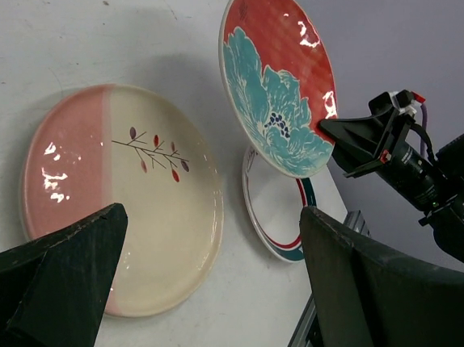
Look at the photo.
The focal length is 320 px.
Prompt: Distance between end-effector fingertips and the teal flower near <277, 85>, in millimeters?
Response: Around 252 millimetres

